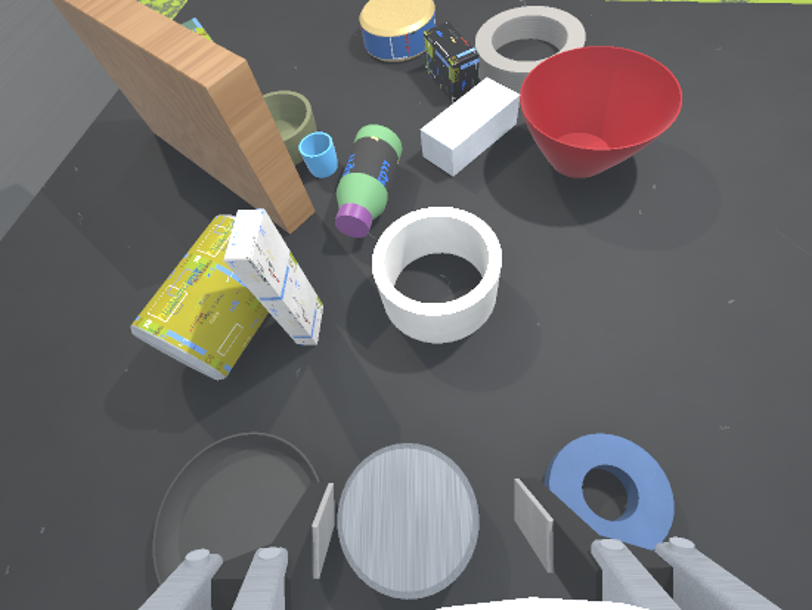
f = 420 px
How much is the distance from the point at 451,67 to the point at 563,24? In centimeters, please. 14
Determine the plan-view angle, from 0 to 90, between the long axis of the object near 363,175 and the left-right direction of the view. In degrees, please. 78
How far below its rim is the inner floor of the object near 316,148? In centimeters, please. 2
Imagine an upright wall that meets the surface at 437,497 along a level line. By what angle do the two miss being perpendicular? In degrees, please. 0
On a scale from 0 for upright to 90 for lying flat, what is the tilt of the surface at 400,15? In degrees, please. 90
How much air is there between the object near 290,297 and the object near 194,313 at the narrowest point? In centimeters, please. 1
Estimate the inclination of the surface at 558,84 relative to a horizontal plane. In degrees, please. 62
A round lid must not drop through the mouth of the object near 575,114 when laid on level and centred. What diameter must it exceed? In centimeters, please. 12
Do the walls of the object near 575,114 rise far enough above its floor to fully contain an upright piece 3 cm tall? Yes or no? Yes.
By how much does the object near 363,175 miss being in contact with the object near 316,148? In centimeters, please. 2
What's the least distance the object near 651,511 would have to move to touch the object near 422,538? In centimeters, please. 5
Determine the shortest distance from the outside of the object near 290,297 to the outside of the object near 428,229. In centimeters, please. 5
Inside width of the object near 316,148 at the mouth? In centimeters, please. 3
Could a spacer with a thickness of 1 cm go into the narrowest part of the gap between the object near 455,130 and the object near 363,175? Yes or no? Yes.
